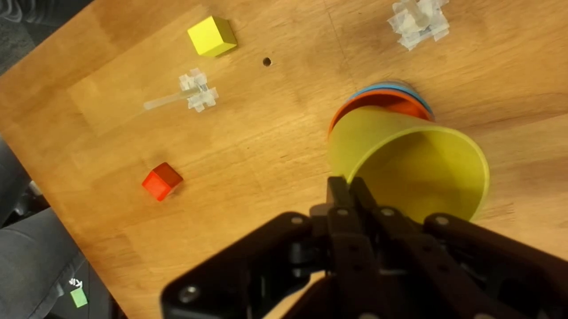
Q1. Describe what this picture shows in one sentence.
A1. A black robot gripper is at a yellow cup stacked with other colored cups lying on their side on a wooden table, with a yellow block, a red block and some pieces of clear tape nearby.

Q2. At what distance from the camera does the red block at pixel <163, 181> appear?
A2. Roughly 443 millimeters

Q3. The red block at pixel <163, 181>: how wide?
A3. Roughly 47 millimeters

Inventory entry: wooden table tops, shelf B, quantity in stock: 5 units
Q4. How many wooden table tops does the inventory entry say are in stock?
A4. 5 units

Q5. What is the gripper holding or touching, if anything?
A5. The rim of a yellow cup

